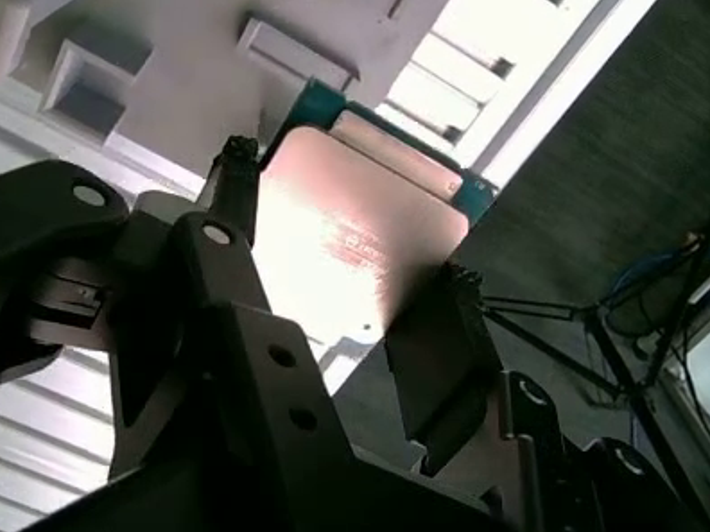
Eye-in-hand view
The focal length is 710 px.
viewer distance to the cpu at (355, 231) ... 0.145 meters.
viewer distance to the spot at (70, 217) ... 0.096 meters.
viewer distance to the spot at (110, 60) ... 0.302 meters.
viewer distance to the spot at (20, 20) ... 0.195 meters.
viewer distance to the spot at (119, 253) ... 0.100 meters.
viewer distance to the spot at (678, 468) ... 1.023 meters.
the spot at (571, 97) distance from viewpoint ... 0.366 meters.
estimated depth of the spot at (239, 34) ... 0.334 meters.
